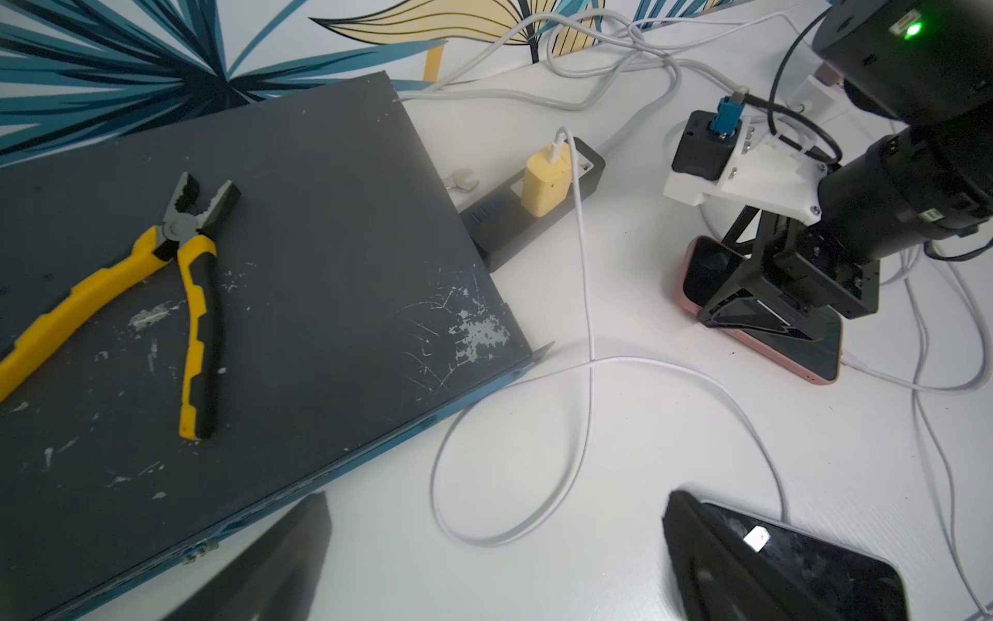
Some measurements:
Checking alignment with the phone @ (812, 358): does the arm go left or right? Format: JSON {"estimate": "right"}
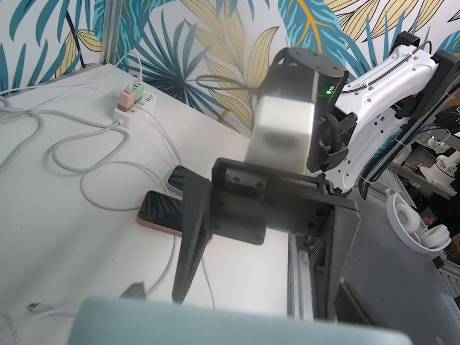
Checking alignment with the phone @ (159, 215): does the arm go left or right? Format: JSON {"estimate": "left"}
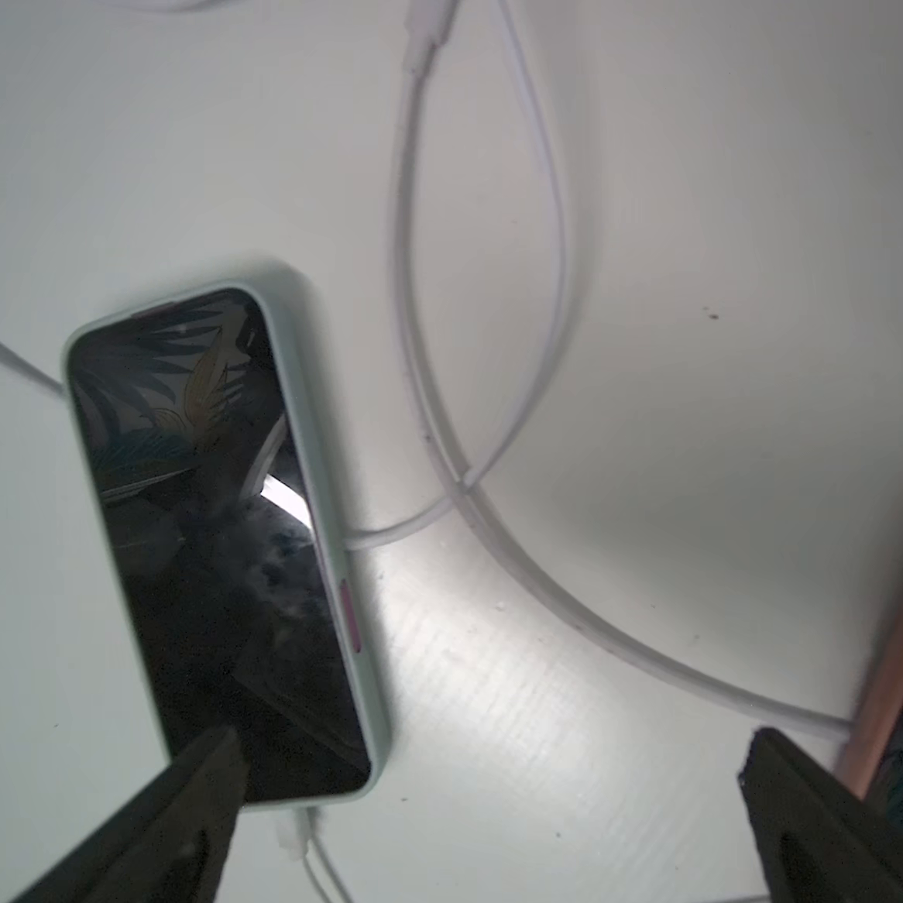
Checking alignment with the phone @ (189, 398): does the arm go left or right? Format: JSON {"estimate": "left"}
